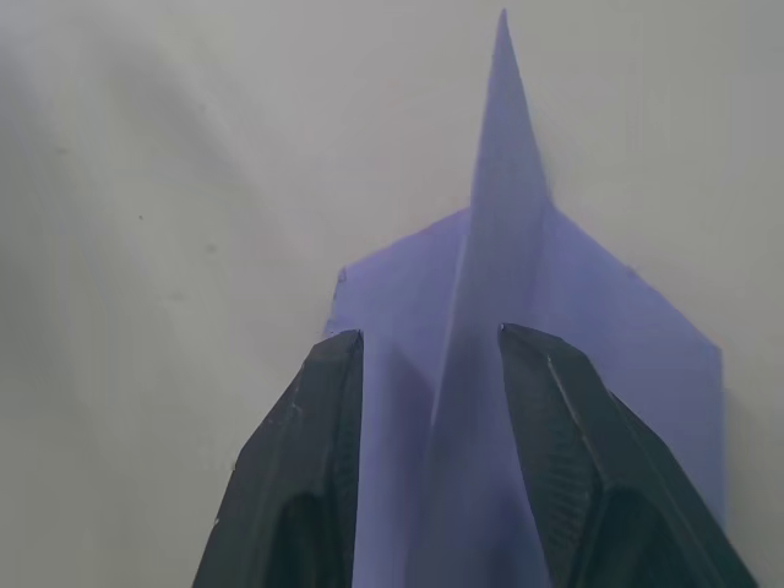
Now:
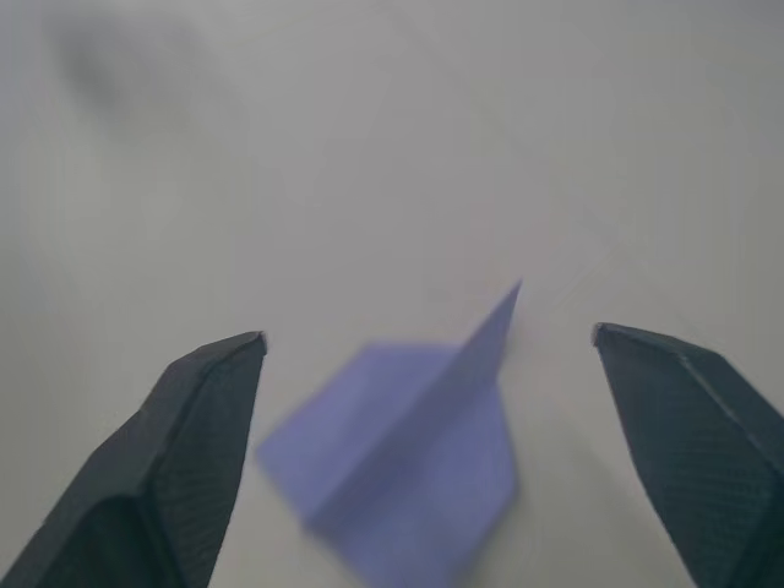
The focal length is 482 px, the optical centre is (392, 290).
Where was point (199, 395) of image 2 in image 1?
on the gripper
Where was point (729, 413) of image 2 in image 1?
on the gripper
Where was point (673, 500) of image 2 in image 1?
on the gripper
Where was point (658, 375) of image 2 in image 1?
on the gripper
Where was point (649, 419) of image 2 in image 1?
on the gripper
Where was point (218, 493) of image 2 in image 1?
on the gripper
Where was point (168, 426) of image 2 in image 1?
on the gripper
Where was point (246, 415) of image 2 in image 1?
on the gripper
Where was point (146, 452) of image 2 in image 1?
on the gripper
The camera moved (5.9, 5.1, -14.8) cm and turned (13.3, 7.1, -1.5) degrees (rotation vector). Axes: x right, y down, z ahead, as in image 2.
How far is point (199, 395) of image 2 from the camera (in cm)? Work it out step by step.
Match in image 1: it moves with the camera, so can't triangulate
Depth ≈ 6.9 cm
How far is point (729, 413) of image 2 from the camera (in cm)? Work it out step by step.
Match in image 1: it moves with the camera, so can't triangulate
Depth ≈ 6.4 cm
